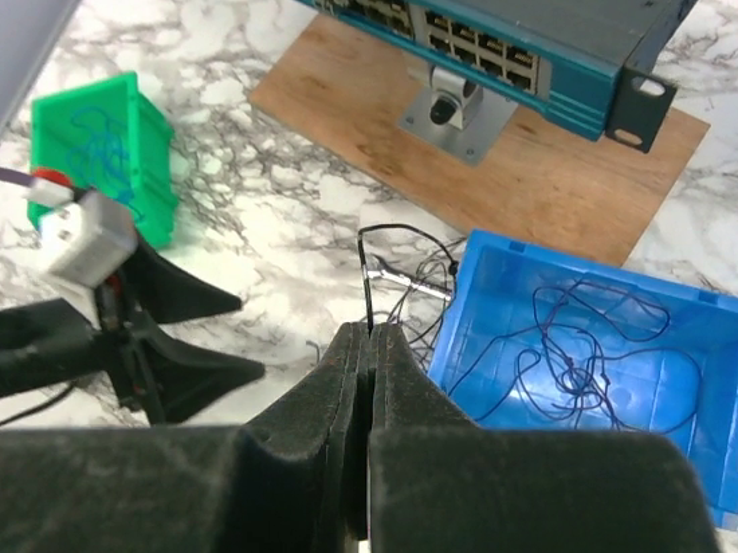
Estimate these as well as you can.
Input: Tell me the distance between the camera and pixel (231, 15). (Unit: millimetres)
Output: 663
Input: Find the real distance, not the image one, between pixel (183, 172) and pixel (683, 234). (Unit: millimetres)
Output: 529
Input: Please estimate how far pixel (231, 15) lies from pixel (722, 471). (Unit: millimetres)
Output: 704
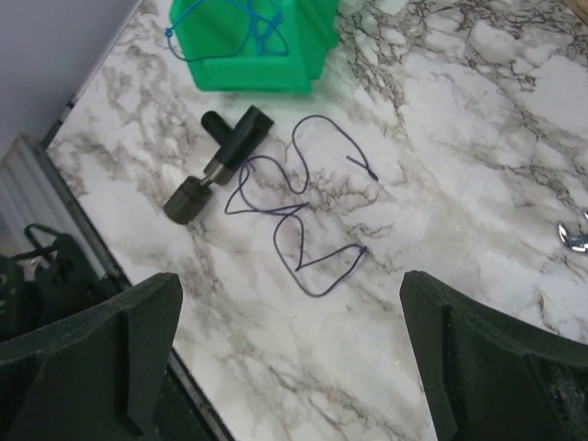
Input: Tell me the distance between the camera and pixel (561, 311). (Unit: millimetres)
Output: 234
Input: Find the real distance, not the image one, between pixel (31, 139) and pixel (561, 311). (Unit: millimetres)
Output: 649
Input: Please estimate how far pixel (153, 79) lies from pixel (323, 156). (Unit: millimetres)
Output: 241
